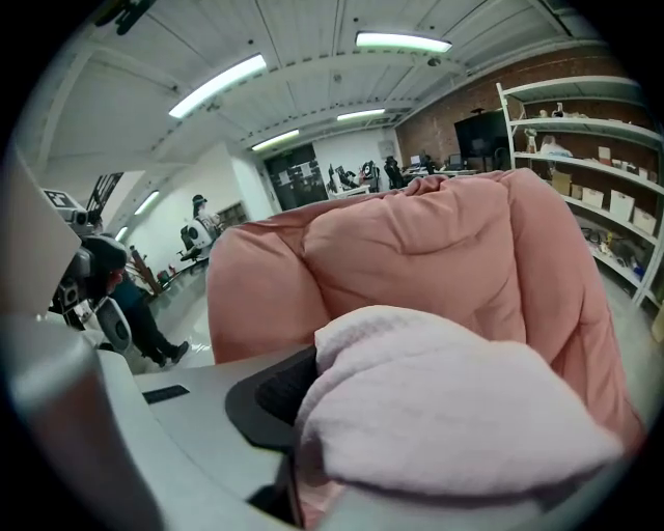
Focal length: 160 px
Which lies at the greater depth: point column 379, row 161 or point column 420, row 167? Answer: point column 379, row 161
Depth estimate for point column 360, row 277, please. Answer: 0.20m
How far are point column 420, row 167 and point column 360, row 277 from each other? Answer: 5.68m
Estimate how far from the lens point column 409, row 190 is. Answer: 0.22m
